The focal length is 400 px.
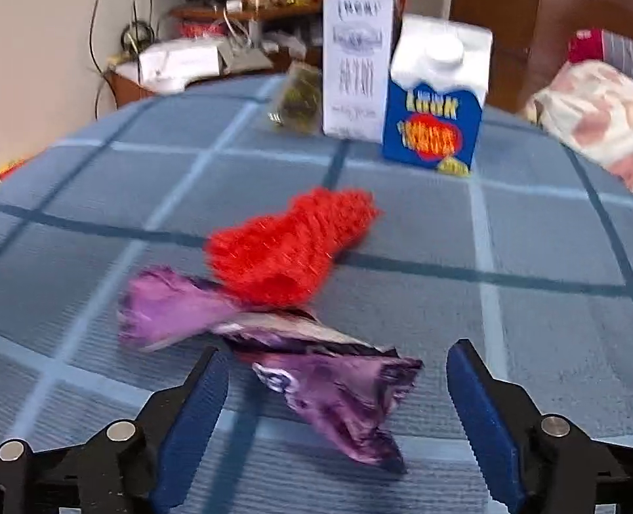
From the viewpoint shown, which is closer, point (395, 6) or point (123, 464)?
point (123, 464)

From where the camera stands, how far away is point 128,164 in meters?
0.304

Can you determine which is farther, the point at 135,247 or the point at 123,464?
the point at 135,247

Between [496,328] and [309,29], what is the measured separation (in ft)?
5.304

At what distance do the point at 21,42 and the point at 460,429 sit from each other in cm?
150.4

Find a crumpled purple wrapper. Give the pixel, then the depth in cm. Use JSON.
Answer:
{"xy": [325, 375], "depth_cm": 13.1}

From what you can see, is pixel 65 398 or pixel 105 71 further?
pixel 105 71

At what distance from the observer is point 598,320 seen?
0.604ft

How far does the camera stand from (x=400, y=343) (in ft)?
0.610

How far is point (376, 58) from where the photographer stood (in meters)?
0.285

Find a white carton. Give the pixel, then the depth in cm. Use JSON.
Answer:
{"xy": [359, 59], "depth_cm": 29.0}

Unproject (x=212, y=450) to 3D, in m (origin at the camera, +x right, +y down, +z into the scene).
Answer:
(-0.042, 0.077, 0.146)

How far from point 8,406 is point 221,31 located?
1.390 metres

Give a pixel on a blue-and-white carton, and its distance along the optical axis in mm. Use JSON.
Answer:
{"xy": [437, 106], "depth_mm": 273}

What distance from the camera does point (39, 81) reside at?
1054mm

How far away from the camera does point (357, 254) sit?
23.2 centimetres

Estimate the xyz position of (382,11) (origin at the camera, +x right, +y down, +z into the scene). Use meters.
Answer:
(0.047, -0.181, 0.258)

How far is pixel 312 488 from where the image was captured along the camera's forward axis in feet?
0.445

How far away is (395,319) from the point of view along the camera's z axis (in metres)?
0.196

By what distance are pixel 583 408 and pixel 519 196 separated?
17.3 centimetres

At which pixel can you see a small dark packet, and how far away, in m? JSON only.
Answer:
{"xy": [296, 98], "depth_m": 0.364}

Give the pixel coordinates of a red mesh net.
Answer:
(291, 243)

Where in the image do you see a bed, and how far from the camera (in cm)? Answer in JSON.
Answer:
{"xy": [535, 328], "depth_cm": 18.6}
